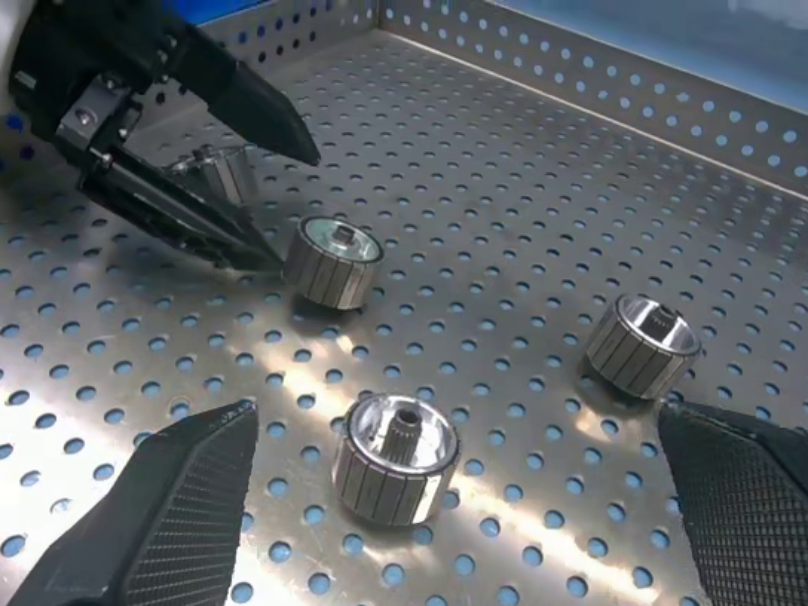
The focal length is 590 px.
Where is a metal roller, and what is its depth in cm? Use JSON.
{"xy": [397, 456], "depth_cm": 17.3}
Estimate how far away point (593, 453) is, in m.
0.219
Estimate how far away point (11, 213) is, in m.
0.265
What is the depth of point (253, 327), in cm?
23.6
